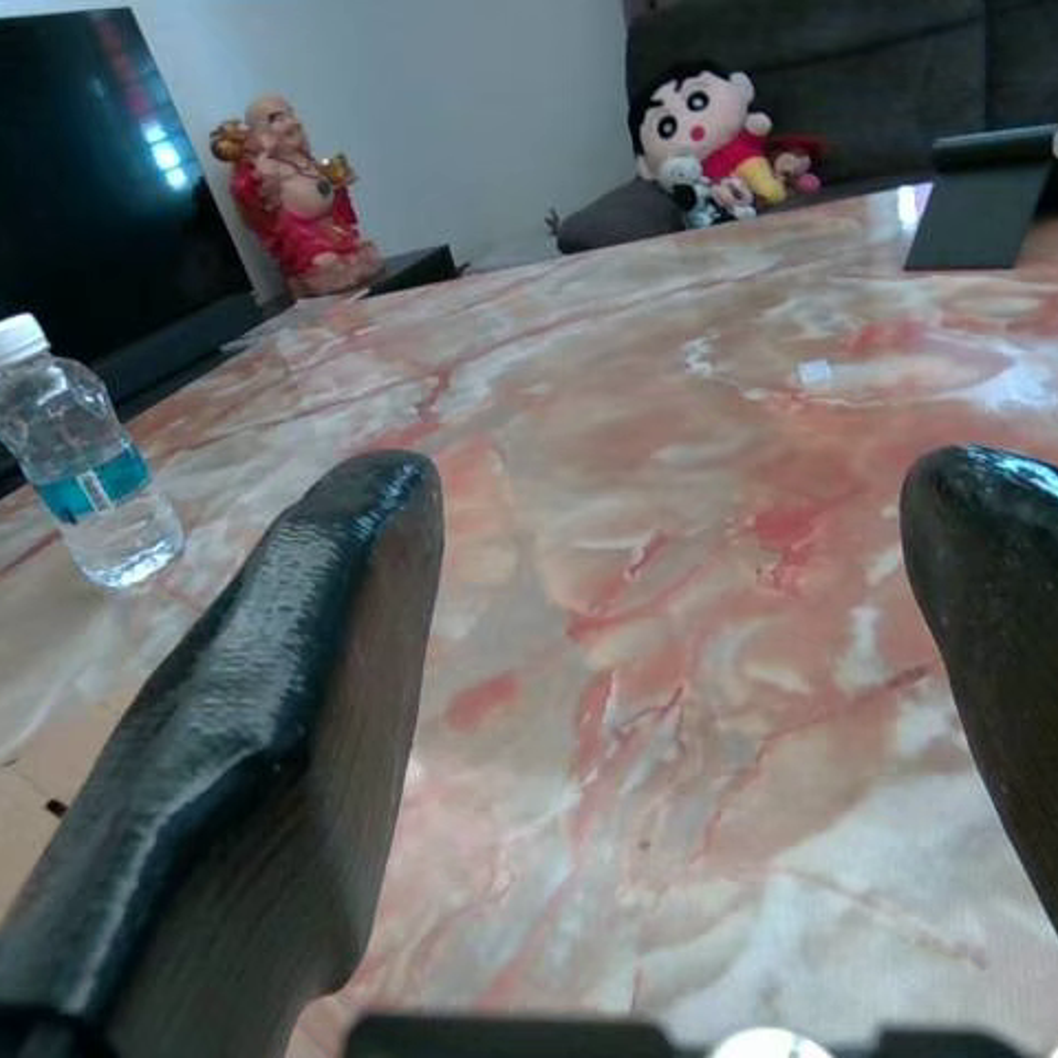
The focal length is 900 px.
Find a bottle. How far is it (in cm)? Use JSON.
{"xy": [47, 406], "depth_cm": 42.3}
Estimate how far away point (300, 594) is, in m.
0.066
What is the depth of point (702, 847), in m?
0.217
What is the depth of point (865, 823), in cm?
20.9
